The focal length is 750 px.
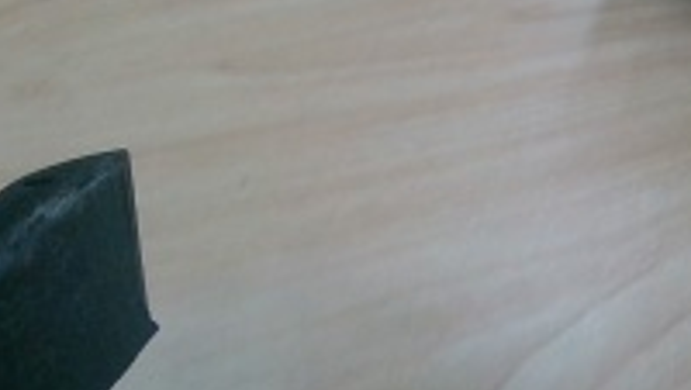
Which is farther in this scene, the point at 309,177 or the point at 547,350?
the point at 309,177

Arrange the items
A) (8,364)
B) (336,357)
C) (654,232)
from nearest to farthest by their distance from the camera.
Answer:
(8,364)
(336,357)
(654,232)

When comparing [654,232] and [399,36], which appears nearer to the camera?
[654,232]

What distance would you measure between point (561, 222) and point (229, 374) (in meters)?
0.085

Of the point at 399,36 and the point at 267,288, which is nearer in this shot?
the point at 267,288

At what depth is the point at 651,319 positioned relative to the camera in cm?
16.4

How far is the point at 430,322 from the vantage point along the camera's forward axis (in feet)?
0.530

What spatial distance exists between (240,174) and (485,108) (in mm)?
68

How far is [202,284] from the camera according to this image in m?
0.165

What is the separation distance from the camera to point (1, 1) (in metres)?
0.216

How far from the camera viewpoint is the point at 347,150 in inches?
7.47

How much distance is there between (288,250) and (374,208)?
2.3 cm

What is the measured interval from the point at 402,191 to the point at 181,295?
5.7 cm

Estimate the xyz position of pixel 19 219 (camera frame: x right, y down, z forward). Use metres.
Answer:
(-0.031, 0.002, 0.075)

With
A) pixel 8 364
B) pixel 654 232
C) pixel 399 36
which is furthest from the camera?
pixel 399 36

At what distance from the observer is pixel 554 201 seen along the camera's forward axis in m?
0.183

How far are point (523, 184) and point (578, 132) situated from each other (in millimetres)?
26

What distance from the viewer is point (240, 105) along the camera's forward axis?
19.8 cm

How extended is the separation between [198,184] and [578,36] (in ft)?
0.405

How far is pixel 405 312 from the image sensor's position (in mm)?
163

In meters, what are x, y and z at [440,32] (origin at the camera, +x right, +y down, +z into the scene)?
(0.029, -0.048, 0.220)

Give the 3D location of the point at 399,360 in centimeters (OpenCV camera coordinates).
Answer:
(1.1, 3.4, 15.6)

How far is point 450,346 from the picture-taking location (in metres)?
0.159
